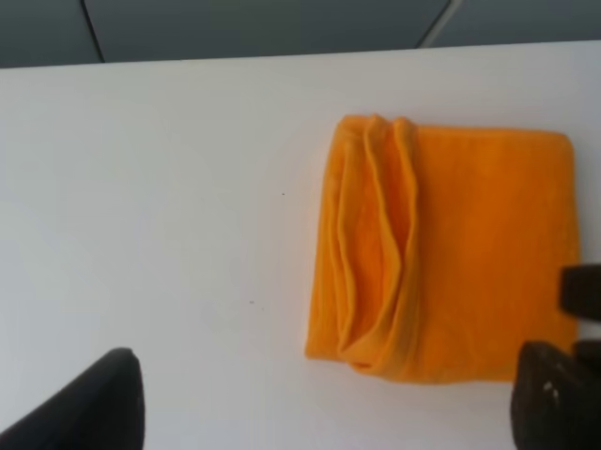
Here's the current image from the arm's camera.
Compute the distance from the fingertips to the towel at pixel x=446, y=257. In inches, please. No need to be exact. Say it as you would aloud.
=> Ten inches.
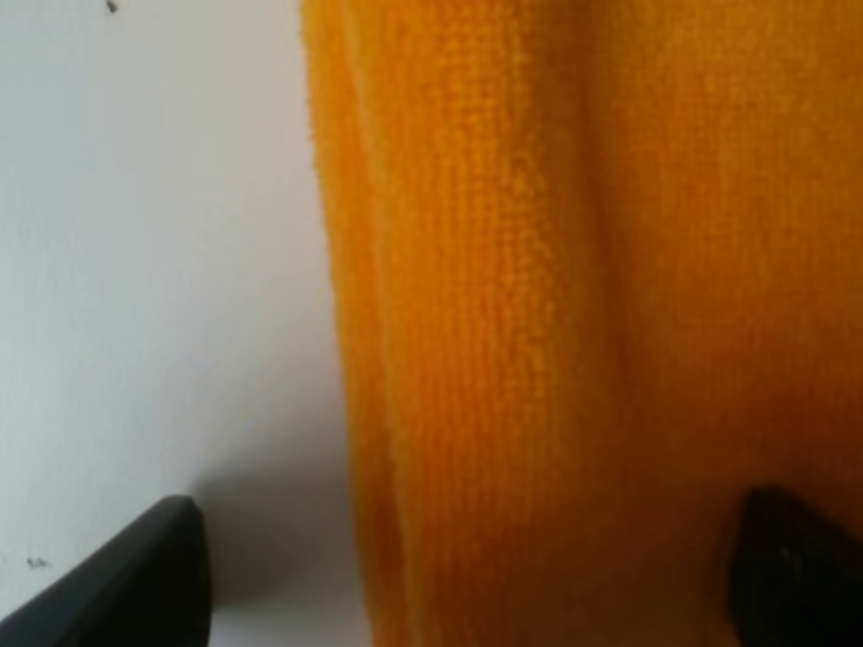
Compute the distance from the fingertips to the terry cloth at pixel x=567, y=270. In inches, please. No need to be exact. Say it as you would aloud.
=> Two inches.
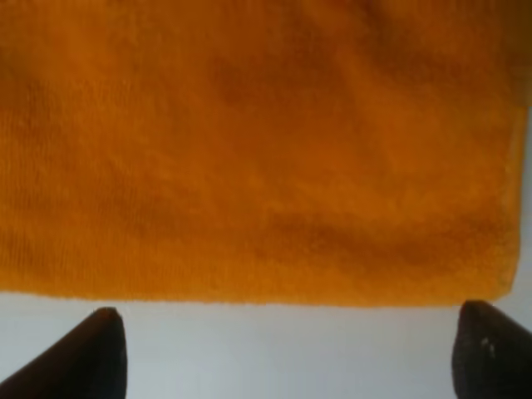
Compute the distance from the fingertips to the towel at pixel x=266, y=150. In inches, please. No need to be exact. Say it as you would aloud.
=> Three inches.
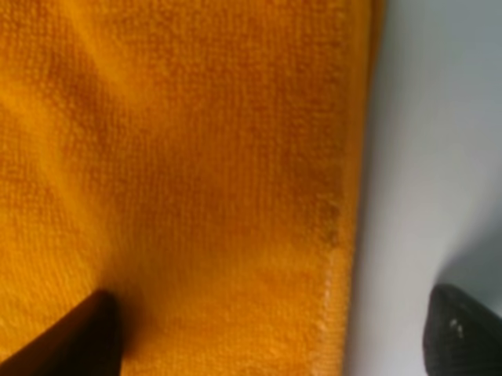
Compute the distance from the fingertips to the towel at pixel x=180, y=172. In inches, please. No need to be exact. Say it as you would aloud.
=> Two inches.
